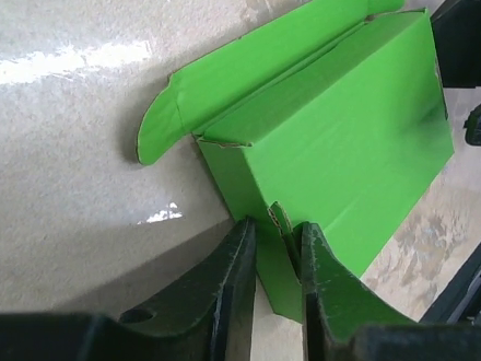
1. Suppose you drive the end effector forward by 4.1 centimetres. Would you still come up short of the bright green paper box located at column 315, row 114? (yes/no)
No
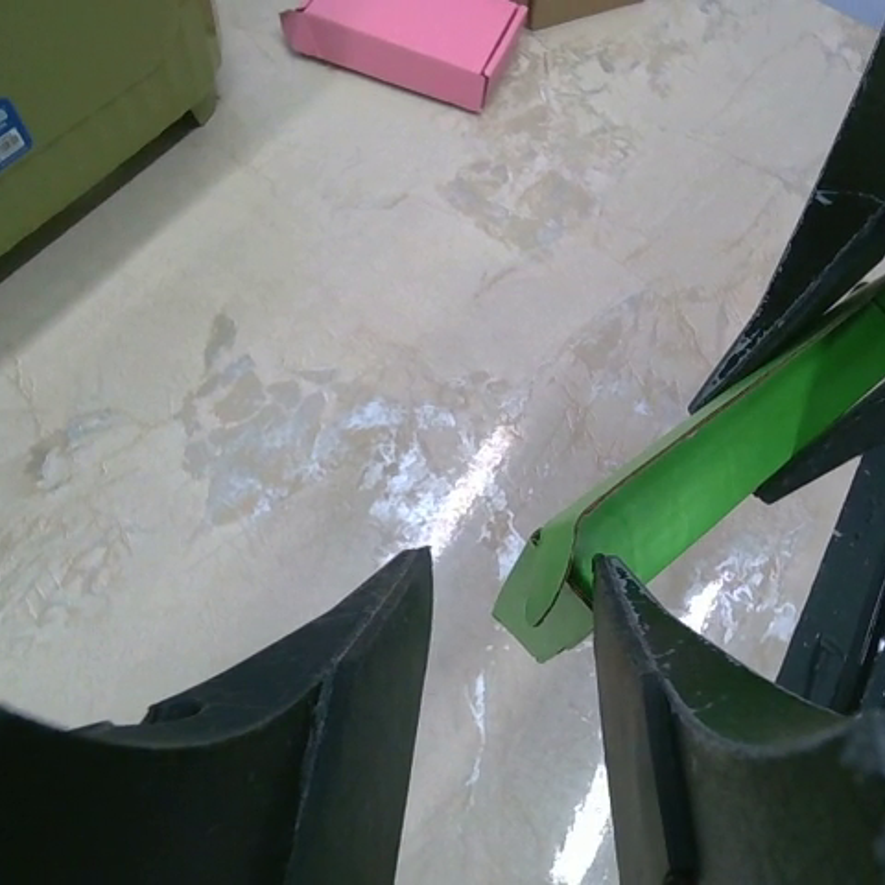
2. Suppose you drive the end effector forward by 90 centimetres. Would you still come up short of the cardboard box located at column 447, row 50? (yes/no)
No
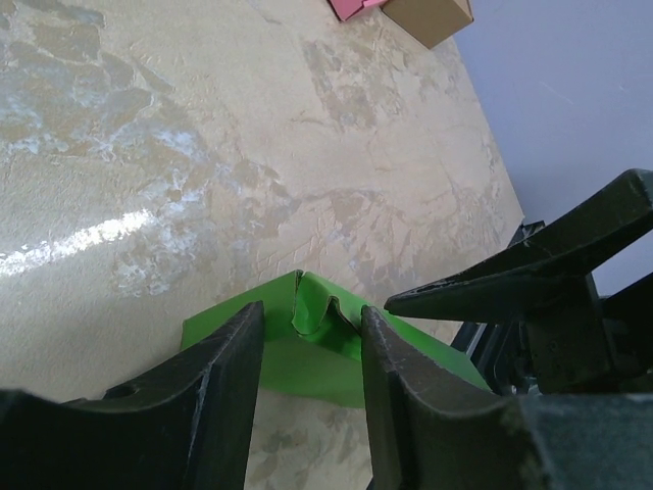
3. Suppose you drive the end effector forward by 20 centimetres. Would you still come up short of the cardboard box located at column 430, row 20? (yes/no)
Yes
